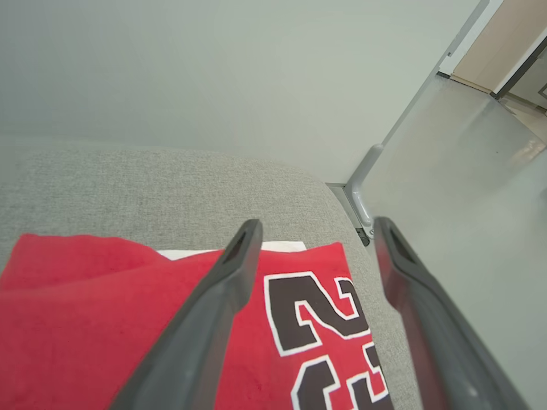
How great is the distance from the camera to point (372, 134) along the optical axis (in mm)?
724

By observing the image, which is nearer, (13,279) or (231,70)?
(13,279)

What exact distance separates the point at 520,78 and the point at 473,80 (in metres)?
0.72

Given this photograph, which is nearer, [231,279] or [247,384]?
[231,279]

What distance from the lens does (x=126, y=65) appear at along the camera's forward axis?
0.47 meters

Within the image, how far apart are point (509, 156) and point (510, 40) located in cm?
177.6

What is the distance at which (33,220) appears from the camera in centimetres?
20.7

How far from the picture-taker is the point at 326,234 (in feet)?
0.98

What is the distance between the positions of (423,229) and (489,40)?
2.97 m

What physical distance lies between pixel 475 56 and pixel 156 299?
12.466 feet

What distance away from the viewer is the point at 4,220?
20.1cm

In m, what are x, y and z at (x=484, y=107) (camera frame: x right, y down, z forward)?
(2.163, -1.011, 2.625)

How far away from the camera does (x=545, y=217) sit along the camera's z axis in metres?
1.45

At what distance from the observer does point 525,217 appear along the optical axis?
1.37 metres

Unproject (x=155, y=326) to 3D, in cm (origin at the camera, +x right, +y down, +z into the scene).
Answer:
(-5.4, 5.6, 13.5)

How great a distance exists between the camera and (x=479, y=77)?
2946 millimetres

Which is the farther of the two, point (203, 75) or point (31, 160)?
point (203, 75)
